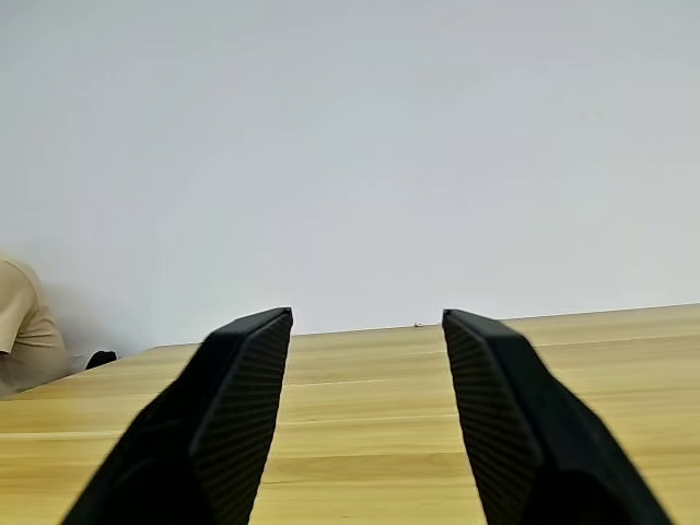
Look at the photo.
- How far apart are point [334, 418] and point [498, 356] in real space, point to point?
1) 467 millimetres
2) 326 millimetres
- 2)
- How far apart are point [399, 333] and point [452, 313] in real space, point to point?
1) 1229 millimetres
2) 1747 millimetres
3) 865 millimetres
4) 608 millimetres
- 4)
- How far apart are point [385, 242] and point [394, 338] in real space, point to point?
1) 82 millimetres
2) 213 millimetres
3) 343 millimetres
4) 132 millimetres
- 2)
- Between point [399, 333] and point [452, 313], which is further from where the shot was taken?
1) point [452, 313]
2) point [399, 333]
- 2)
